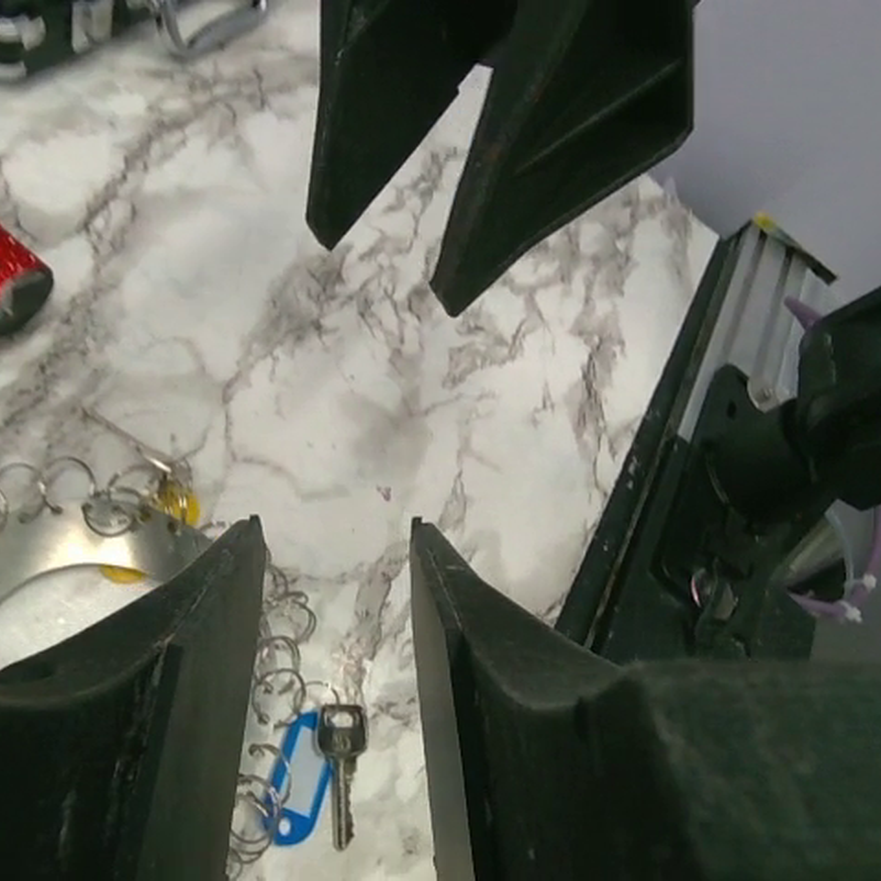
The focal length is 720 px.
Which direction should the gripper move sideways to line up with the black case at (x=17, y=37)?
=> Left.
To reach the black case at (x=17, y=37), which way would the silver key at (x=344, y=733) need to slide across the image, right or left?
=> Left.
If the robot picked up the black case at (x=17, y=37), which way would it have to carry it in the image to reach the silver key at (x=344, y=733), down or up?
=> Down.
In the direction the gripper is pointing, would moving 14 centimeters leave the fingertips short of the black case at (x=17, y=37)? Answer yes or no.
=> Yes.
